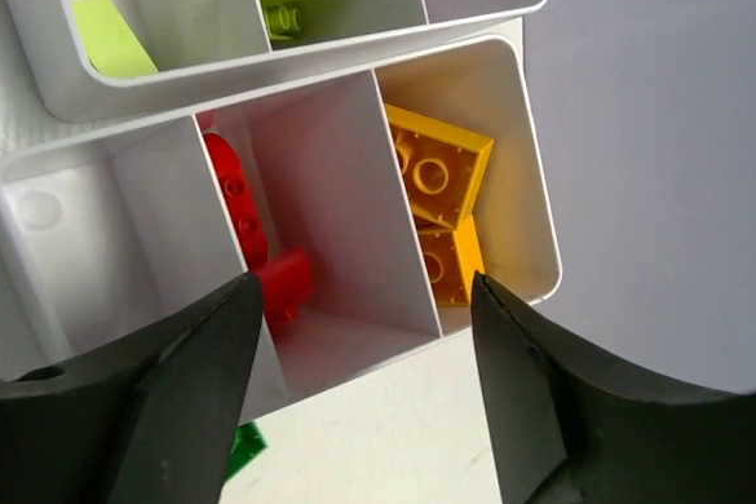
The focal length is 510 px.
Relative to the end effector, the yellow brick @ (442, 157) falls on the right.
The distance between the camera and the yellow brick @ (442, 157) comes out to 0.179 m.
